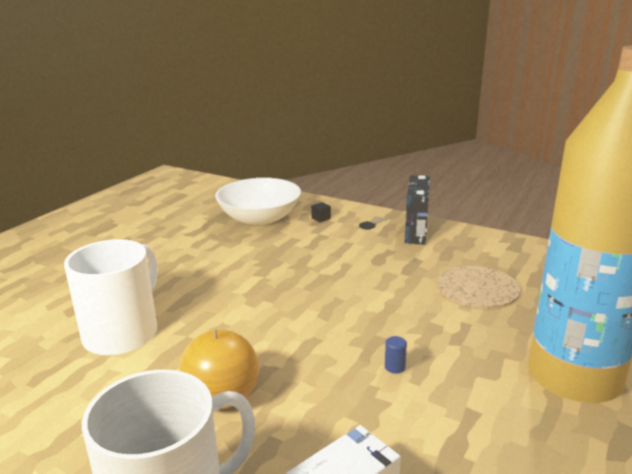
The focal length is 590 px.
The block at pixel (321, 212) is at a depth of nine hundred thirty-two millimetres.
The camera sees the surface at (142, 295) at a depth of six hundred thirty-three millimetres.
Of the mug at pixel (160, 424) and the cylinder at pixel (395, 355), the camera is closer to the mug.
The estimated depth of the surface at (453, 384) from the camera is five hundred eighty-seven millimetres.
